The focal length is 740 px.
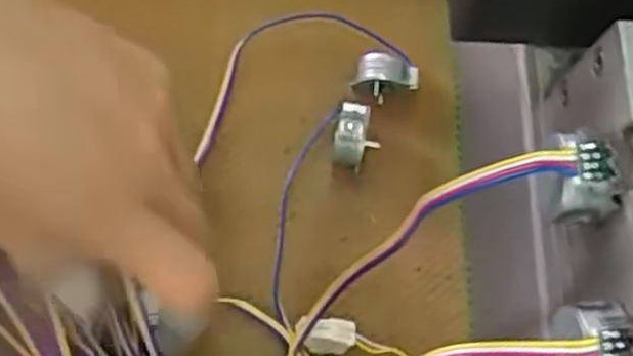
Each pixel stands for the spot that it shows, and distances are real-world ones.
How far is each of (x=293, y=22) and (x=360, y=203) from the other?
93mm

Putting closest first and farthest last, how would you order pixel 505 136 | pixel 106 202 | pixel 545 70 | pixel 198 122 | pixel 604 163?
pixel 604 163 → pixel 106 202 → pixel 545 70 → pixel 505 136 → pixel 198 122

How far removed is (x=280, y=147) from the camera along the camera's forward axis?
0.35 metres

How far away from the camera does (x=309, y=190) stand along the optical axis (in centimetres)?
34.8

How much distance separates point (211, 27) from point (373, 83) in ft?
0.30

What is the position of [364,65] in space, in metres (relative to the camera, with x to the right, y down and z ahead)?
(0.022, -0.052, 0.340)

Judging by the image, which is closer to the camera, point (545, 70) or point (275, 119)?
point (545, 70)

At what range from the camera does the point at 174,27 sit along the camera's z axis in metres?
0.37

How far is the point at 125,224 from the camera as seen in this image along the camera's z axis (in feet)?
0.70

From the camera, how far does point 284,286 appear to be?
33.7cm

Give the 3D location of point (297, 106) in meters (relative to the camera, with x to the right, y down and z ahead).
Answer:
(-0.009, -0.034, 0.355)

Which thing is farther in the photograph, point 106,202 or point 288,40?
point 288,40

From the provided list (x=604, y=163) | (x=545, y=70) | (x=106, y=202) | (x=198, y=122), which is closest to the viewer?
(x=604, y=163)

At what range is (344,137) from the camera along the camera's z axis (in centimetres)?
33.1

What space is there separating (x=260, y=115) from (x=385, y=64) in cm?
6.5

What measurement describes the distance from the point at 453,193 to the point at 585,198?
3.5cm

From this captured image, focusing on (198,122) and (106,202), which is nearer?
(106,202)

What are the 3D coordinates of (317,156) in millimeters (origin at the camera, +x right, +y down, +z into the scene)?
(0, -10, 347)

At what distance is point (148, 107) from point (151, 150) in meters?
0.01

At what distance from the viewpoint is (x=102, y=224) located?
210 millimetres

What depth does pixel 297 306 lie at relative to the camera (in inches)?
13.14

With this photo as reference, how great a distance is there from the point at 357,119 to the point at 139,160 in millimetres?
135

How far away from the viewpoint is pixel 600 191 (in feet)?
0.58
